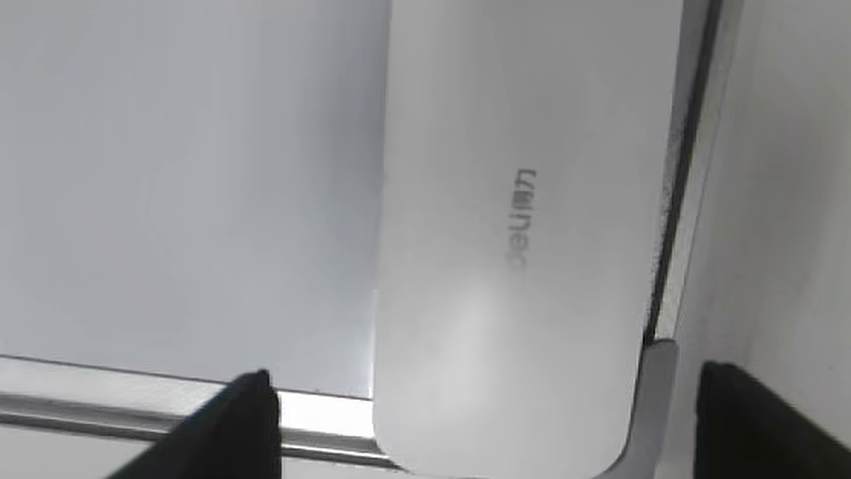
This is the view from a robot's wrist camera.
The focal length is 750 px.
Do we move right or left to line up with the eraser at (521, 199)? right
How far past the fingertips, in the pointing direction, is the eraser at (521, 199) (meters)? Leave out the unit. 0.087
